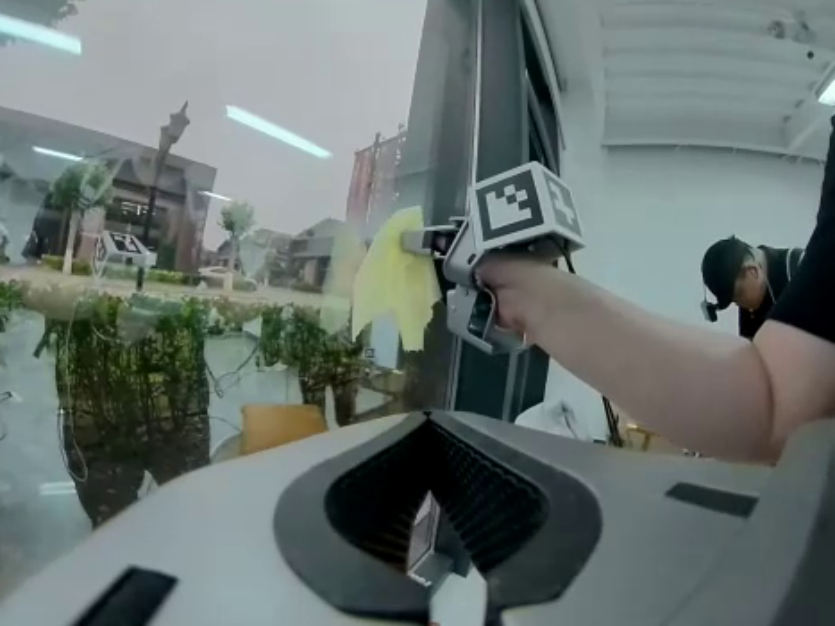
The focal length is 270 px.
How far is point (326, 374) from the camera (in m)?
0.420
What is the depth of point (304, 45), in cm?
36.1
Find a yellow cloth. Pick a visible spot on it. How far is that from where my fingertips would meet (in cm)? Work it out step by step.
Where the fingertips would meet: at (438, 407), depth: about 11.0 cm
Yellow cloth: at (394, 281), depth: about 34.0 cm
Ahead = object depth - fingertip depth = 34.0 - 11.0 = 23.0 cm
Right of the fingertips: about -4.1 cm
Down from the fingertips: about -5.6 cm
Straight-line distance = sqrt(ahead^2 + right^2 + down^2) = sqrt(23.0^2 + (-4.1)^2 + (-5.6)^2) = 24.0 cm
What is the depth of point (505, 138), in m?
0.628
